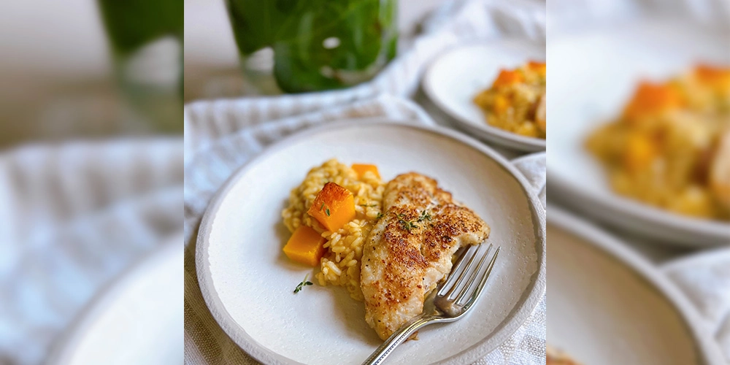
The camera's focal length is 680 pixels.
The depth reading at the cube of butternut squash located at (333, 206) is 56 centimetres.
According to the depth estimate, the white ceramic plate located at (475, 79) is 84 centimetres from the camera.
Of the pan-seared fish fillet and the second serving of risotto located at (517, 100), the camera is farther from the second serving of risotto.
